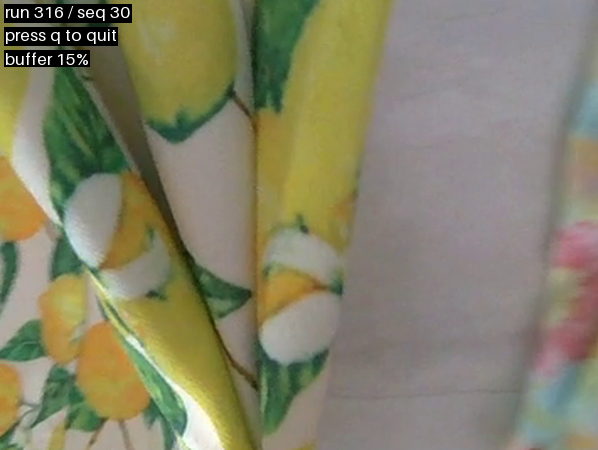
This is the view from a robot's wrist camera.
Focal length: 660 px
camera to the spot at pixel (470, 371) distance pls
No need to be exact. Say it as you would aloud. twenty centimetres
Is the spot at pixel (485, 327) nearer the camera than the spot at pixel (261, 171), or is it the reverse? the spot at pixel (261, 171)
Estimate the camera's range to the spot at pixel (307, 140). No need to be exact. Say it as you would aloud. seven centimetres
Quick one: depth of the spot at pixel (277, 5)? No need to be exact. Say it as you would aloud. seven centimetres
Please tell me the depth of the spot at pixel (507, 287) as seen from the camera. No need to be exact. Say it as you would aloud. twenty centimetres
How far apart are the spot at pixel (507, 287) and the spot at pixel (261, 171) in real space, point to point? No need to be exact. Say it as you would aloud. fifteen centimetres
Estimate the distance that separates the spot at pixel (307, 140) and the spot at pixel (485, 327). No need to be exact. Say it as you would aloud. fifteen centimetres
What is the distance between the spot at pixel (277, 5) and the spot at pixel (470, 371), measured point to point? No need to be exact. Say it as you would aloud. sixteen centimetres
